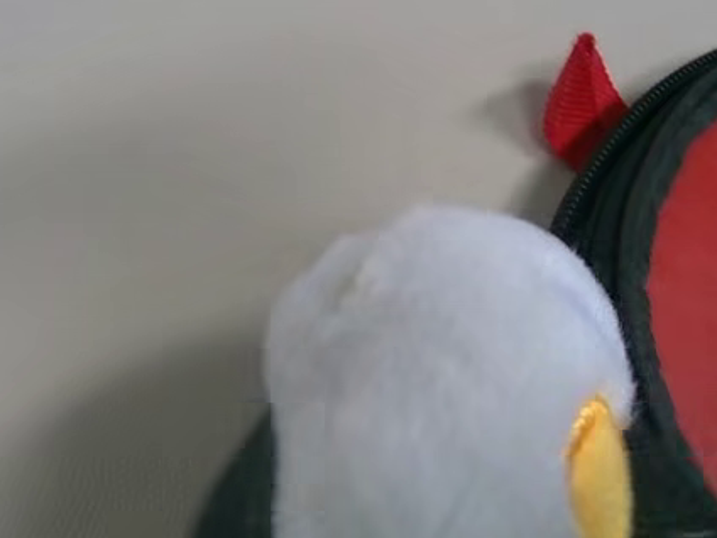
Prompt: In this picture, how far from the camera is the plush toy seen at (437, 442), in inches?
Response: 2.3 in

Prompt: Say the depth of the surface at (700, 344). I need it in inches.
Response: 4.6 in

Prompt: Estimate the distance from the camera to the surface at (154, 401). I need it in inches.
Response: 4.2 in

